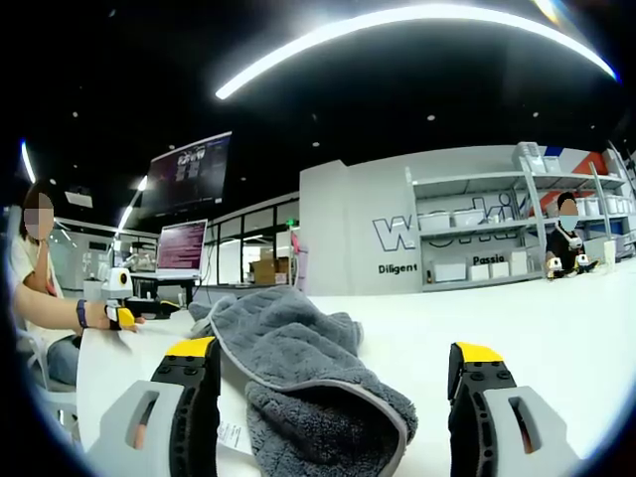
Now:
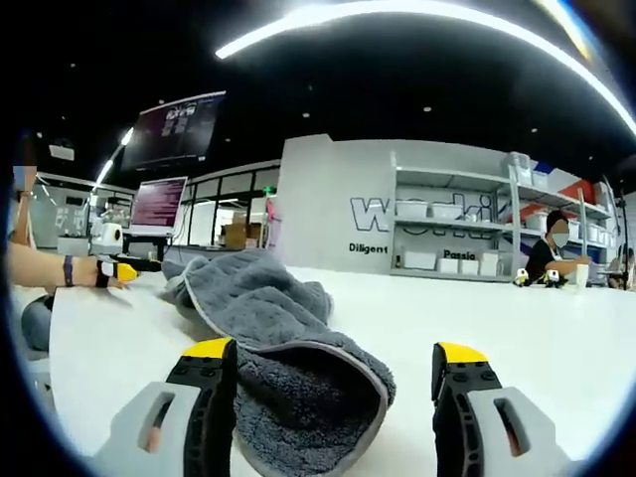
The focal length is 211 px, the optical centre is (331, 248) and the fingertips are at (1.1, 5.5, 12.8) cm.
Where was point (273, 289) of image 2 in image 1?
[299, 325]
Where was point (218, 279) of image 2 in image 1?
[243, 319]
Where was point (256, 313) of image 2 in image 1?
[283, 351]
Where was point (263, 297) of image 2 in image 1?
[289, 334]
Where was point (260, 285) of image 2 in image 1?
[286, 322]
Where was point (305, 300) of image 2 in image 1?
[332, 333]
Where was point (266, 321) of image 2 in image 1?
[292, 358]
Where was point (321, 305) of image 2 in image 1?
[349, 336]
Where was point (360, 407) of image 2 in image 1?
[380, 442]
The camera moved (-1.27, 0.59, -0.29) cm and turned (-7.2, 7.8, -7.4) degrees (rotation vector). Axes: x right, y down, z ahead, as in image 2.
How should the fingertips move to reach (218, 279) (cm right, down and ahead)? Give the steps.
Same point in image 1: (243, 319)
Lens distortion: too large to triangulate
Depth by eye ≈ 25.9 cm
Right of the camera ≈ -15.6 cm
Down from the camera ≈ 4.4 cm
From the fingertips = (right, down, depth) - fingertips = (-15.6, 4.4, 25.9) - (1.1, 5.5, 12.8) = (-16.7, -1.1, 13.1) cm
Between the fingers? no
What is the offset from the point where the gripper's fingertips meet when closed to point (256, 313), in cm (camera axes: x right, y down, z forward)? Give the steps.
Same point in image 1: (283, 351)
Lens distortion: too large to triangulate
Depth by eye ≈ 20.7 cm
Right of the camera ≈ -7.9 cm
Down from the camera ≈ 7.0 cm
From the fingertips = (right, down, depth) - fingertips = (-7.9, 7.0, 20.7) - (1.1, 5.5, 12.8) = (-9.0, 1.5, 7.9) cm
Between the fingers? no
